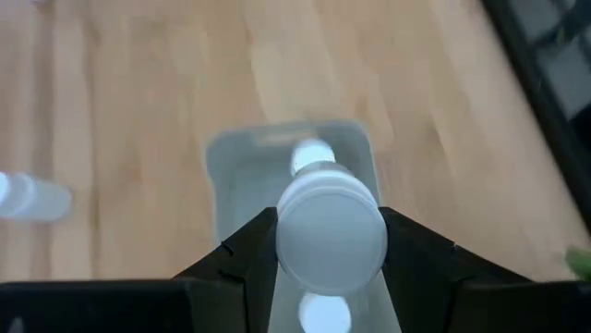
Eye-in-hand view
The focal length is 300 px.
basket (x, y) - (226, 176)
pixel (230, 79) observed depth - 34.9 cm
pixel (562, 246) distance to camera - 29.1 cm
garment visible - False
